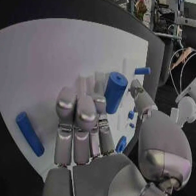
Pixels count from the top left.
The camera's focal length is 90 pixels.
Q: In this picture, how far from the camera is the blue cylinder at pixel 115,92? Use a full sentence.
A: The camera sees the blue cylinder at pixel 115,92 at a depth of 5.8 inches.
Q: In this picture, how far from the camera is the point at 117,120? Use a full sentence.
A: The camera sees the point at 117,120 at a depth of 9.7 inches.
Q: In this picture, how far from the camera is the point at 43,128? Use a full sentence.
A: The camera sees the point at 43,128 at a depth of 4.4 inches.
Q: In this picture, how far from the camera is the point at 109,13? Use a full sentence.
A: The camera sees the point at 109,13 at a depth of 5.1 inches.
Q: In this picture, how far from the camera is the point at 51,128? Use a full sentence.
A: The camera sees the point at 51,128 at a depth of 4.7 inches.
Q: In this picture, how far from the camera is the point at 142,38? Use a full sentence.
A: The camera sees the point at 142,38 at a depth of 8.7 inches.
